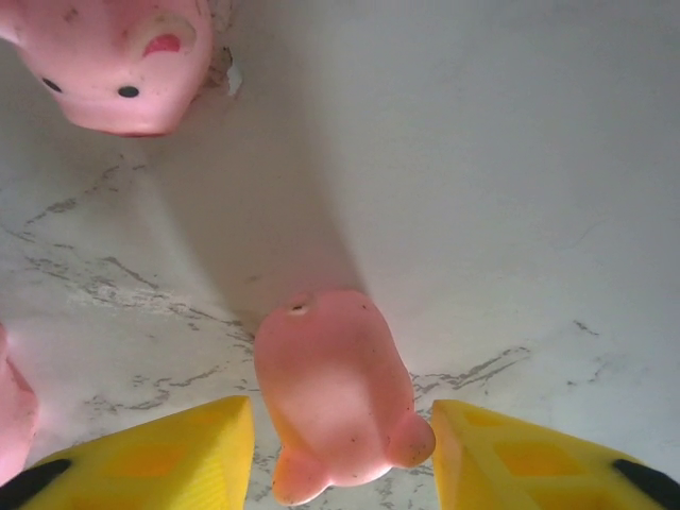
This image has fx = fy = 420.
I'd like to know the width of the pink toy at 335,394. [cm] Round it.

3

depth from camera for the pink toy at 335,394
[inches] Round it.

3

